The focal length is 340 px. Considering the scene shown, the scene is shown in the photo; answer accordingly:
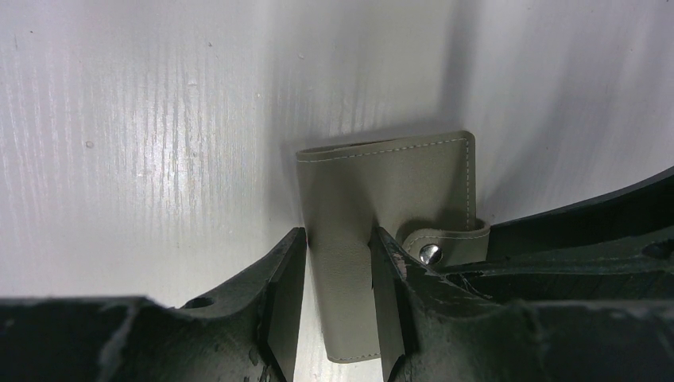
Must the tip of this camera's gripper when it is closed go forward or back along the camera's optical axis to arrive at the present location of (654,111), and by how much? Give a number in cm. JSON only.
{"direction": "forward", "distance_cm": 2.5}

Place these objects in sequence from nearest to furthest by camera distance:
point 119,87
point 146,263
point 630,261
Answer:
point 630,261
point 119,87
point 146,263

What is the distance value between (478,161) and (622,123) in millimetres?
81

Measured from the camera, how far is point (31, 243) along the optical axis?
13.4 cm

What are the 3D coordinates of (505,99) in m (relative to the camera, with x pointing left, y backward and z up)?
(-0.074, -0.156, 0.043)

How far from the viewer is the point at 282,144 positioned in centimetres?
14.2

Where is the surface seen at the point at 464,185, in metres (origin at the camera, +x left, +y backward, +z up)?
(-0.055, -0.154, 0.003)

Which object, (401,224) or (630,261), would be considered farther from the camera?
(401,224)

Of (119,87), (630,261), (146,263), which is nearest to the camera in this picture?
(630,261)

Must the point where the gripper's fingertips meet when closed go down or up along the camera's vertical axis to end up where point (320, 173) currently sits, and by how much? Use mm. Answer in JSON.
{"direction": "up", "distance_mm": 26}

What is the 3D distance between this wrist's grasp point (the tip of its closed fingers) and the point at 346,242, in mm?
5

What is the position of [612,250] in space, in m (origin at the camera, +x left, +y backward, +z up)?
(-0.078, -0.098, -0.017)

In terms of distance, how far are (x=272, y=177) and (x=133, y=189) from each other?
5.4 cm

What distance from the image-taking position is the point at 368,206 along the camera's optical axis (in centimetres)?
14.7

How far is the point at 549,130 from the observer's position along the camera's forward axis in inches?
6.51

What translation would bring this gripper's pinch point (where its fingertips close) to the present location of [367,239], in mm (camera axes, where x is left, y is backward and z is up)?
(-13, -2, -2)

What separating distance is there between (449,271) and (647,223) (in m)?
0.074

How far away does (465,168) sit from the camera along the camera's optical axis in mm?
152

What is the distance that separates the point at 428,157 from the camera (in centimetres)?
14.7

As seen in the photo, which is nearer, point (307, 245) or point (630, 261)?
point (630, 261)

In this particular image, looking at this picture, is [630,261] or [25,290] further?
[25,290]

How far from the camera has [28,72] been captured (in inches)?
4.65

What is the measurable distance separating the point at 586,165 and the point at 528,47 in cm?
7.1

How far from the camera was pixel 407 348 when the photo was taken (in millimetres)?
65

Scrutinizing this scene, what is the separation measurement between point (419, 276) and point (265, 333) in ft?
0.136

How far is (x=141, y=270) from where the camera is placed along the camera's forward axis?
0.146m

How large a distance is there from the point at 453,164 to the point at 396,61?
50 millimetres
